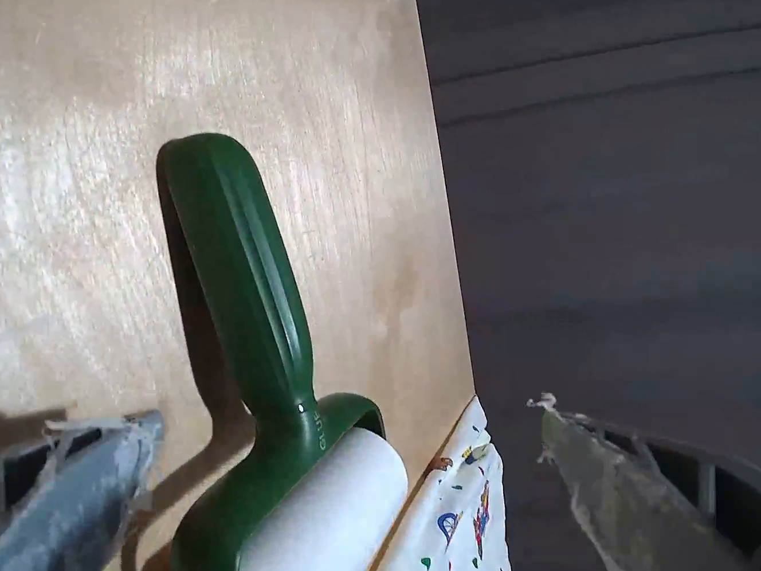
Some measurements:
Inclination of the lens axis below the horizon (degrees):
21
